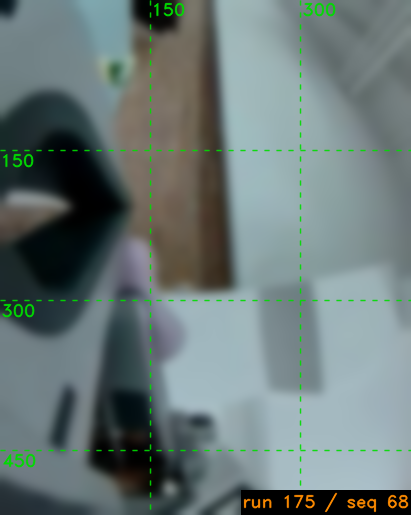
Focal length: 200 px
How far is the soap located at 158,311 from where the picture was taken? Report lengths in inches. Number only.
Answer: 5
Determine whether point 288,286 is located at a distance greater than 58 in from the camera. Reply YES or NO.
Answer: NO
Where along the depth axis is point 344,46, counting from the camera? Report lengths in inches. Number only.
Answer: 49
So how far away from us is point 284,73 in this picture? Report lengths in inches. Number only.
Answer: 46
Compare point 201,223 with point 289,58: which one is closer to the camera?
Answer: point 201,223
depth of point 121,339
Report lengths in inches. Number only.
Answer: 4
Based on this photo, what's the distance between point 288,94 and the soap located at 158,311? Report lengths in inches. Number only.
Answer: 67
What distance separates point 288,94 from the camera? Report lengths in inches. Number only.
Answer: 44
